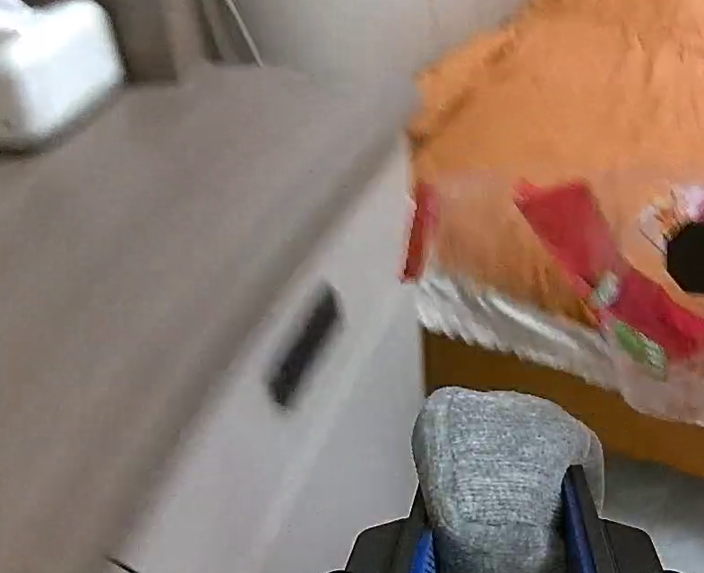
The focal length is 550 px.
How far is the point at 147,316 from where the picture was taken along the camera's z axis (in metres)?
0.235

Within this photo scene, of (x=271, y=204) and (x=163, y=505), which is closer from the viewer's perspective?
(x=163, y=505)

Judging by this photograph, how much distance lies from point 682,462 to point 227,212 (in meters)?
0.807

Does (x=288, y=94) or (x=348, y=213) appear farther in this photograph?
(x=288, y=94)

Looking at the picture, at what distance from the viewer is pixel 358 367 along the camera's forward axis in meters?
0.418

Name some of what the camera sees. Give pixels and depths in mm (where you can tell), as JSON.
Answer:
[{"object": "grey fabric wad", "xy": [496, 490], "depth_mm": 97}, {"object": "beige desk", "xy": [4, 310]}, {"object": "white tissue box", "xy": [35, 73]}]

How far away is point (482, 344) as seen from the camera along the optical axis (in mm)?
691

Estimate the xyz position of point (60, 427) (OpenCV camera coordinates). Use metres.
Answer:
(-0.124, 0.052, 0.201)

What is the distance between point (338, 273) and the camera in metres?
0.340

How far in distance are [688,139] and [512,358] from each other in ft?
1.494

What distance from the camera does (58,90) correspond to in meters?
0.363

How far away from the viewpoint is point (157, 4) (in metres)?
0.375

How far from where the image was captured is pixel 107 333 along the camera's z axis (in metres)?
0.232

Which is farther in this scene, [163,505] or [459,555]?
[163,505]

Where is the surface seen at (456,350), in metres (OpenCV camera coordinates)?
(0.151, 0.092, 0.784)

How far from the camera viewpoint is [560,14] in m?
1.112

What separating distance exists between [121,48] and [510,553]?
18.64 inches

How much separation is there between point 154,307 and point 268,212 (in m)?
0.073
